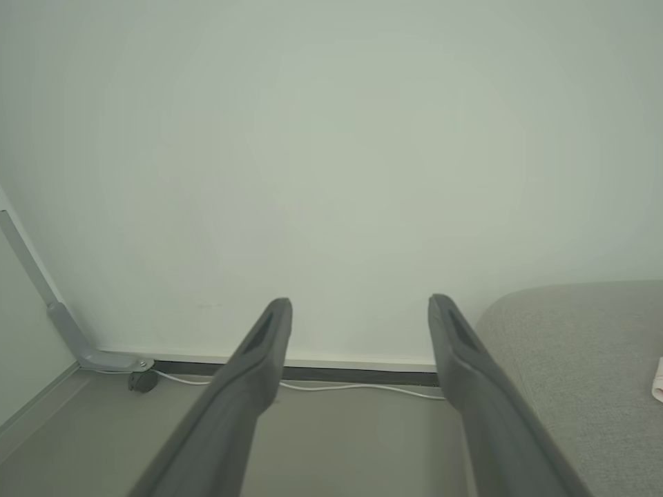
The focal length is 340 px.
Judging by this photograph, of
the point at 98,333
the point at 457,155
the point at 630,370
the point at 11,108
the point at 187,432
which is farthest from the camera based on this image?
the point at 98,333

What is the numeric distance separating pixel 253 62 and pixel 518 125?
0.405 meters

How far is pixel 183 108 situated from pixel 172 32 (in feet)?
0.356

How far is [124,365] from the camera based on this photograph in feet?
2.863

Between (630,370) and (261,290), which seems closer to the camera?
(630,370)

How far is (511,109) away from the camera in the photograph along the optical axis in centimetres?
48.6

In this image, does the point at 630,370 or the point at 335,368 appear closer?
the point at 630,370

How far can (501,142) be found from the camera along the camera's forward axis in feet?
1.663

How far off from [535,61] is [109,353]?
111.7cm

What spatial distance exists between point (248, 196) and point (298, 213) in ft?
0.311

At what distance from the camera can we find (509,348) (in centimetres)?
36.2

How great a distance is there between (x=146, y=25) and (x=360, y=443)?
2.632 feet

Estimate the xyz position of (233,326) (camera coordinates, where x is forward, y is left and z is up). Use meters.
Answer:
(0.802, 0.231, -0.182)

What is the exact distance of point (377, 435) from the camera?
64.5 cm

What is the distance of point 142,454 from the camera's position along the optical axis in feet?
2.232

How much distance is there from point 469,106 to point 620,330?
0.353 metres

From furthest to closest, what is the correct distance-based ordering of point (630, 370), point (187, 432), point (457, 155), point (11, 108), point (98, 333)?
point (98, 333) > point (11, 108) > point (457, 155) > point (630, 370) > point (187, 432)

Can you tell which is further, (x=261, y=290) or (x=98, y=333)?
(x=98, y=333)

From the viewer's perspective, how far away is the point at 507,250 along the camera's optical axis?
22.72 inches

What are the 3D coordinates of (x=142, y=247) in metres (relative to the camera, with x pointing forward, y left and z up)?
(0.754, 0.405, 0.001)

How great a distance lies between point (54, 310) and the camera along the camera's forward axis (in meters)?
0.839

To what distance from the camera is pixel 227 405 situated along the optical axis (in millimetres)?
70

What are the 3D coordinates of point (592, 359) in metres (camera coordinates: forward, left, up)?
(0.295, -0.245, -0.104)
